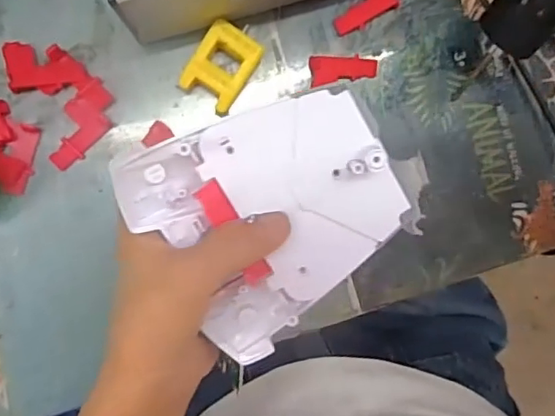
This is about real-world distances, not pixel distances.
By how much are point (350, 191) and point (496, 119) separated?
0.137m

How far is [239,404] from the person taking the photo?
0.415m

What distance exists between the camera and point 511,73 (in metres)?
0.319

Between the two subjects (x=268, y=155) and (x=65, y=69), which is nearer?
(x=268, y=155)

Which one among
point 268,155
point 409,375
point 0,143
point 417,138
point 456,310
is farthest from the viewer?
point 456,310

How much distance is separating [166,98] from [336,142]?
116mm

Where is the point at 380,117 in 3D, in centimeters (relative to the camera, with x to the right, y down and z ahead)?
(5.8, -5.1, 31.5)

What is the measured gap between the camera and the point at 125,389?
0.241 metres

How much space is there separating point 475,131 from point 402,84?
2.03 inches

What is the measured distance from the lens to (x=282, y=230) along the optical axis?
234 mm

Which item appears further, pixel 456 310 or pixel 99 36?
pixel 456 310

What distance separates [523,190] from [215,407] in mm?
266

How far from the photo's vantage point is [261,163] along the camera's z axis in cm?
23.4

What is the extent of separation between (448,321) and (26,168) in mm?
327

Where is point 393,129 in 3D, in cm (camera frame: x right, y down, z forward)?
(6.6, -4.5, 31.7)

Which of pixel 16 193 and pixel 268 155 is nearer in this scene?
pixel 268 155

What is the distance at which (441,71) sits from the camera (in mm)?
317

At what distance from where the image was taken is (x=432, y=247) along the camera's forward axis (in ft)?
1.062

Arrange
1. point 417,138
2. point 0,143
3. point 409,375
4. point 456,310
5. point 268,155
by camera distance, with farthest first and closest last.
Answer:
point 456,310, point 409,375, point 417,138, point 0,143, point 268,155

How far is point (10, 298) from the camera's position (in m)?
0.307

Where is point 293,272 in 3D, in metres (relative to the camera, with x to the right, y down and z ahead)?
(0.007, 0.028, 0.245)

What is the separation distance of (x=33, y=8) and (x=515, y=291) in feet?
3.376

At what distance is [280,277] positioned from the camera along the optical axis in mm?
245
